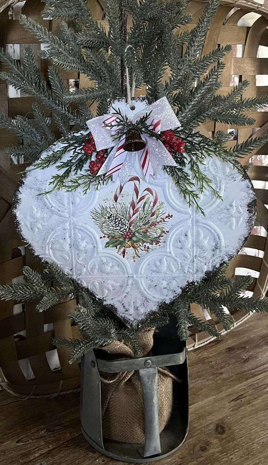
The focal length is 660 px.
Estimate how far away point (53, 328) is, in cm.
102.0
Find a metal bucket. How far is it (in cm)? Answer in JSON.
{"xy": [149, 386], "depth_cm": 84.4}
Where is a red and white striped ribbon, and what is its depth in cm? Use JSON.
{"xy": [123, 153], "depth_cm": 83.0}
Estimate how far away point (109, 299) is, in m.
0.867
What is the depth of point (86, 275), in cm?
87.0
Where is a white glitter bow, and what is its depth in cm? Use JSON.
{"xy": [145, 155], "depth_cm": 83.1}
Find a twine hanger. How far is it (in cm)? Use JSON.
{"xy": [127, 84], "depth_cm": 79.6}
